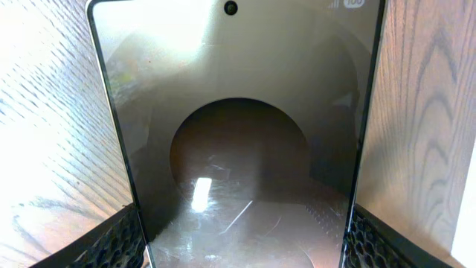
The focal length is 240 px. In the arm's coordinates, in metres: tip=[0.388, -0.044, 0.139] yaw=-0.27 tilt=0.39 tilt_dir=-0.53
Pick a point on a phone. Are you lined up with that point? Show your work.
Phone: at (239, 75)
Where the gripper would land: (237, 219)
Gap right in the picture ≈ 0.002 m
Gap up in the picture ≈ 0.056 m
Picture right, in the arm's axes = (cos(yaw), sin(yaw)) = (cos(-0.27), sin(-0.27)) = (0.964, -0.267)
Picture up, in the arm's axes = (-sin(yaw), cos(yaw)) = (0.267, 0.964)
Move = gap right × picture right + gap up × picture up = 0.002 × (0.964, -0.267) + 0.056 × (0.267, 0.964) = (0.017, 0.053) m
Target = tip + move = (0.388, -0.044) + (0.017, 0.053) = (0.405, 0.009) m
Length of the move = √(0.017² + 0.053²) = 0.056 m
Lined up (within 0.02 m)? 0.056 ≥ 0.02, so no
